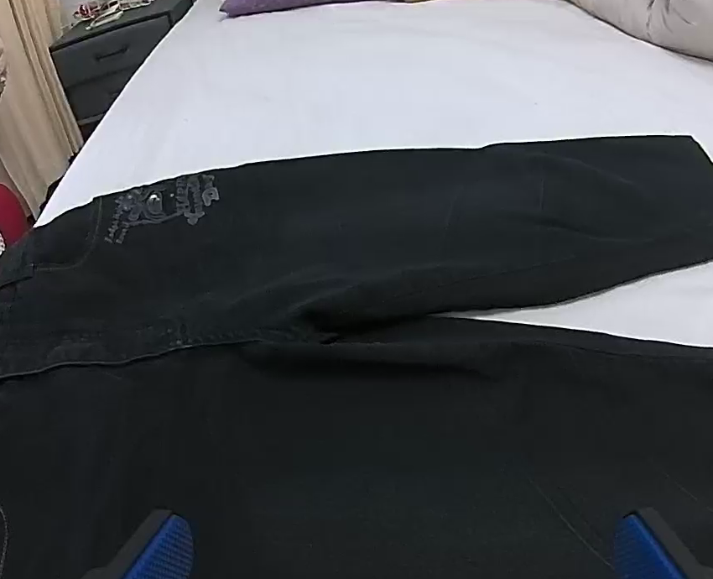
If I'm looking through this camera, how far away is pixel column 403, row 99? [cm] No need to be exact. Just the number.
58
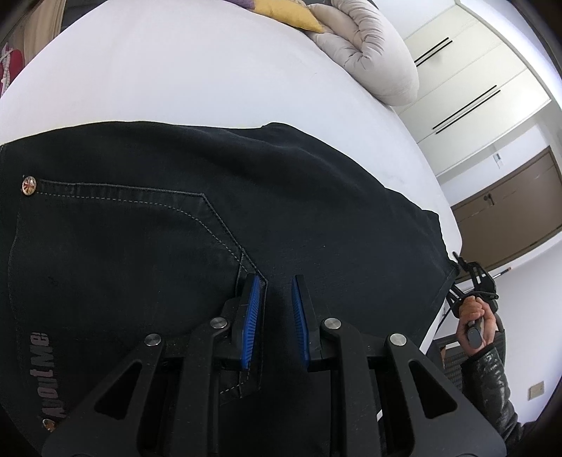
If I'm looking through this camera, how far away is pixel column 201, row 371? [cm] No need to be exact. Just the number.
5
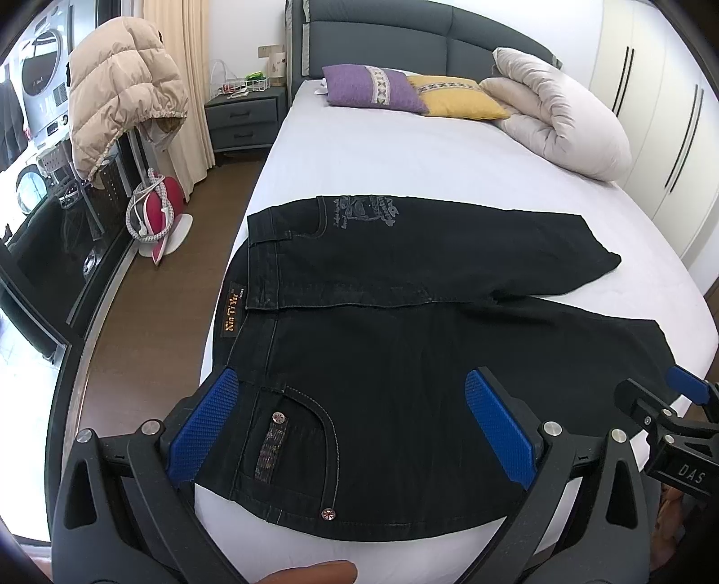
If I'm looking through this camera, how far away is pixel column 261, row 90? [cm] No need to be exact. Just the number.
154
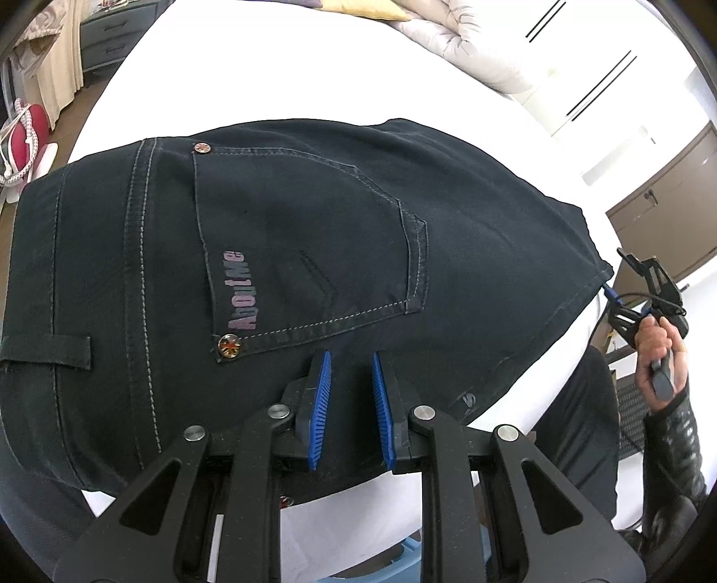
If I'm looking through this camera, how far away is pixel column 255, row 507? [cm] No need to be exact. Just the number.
4
